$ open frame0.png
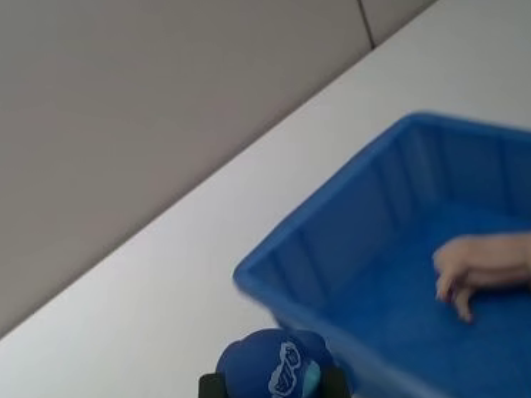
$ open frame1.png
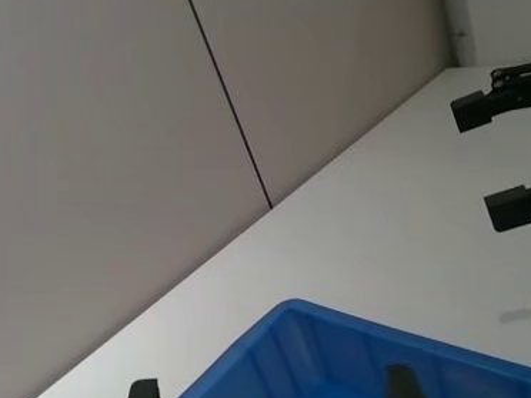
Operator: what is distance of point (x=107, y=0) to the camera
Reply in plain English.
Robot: From the lens, point (x=107, y=0) is about 520 millimetres away.
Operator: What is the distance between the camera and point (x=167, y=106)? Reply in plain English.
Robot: The distance between the lens and point (x=167, y=106) is 576 millimetres.
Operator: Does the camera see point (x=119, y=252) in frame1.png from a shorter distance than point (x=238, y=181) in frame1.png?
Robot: yes
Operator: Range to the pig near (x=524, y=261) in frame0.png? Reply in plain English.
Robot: The estimated depth of the pig near (x=524, y=261) in frame0.png from the camera is 311 millimetres.
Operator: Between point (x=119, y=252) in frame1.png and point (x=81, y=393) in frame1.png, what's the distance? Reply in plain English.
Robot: The estimated distance from point (x=81, y=393) in frame1.png to point (x=119, y=252) in frame1.png is 137 millimetres.
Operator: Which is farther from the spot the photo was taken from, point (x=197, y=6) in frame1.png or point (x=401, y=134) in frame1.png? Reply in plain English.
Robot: Comparing how far point (x=197, y=6) in frame1.png and point (x=401, y=134) in frame1.png are from the camera, the farther is point (x=401, y=134) in frame1.png.
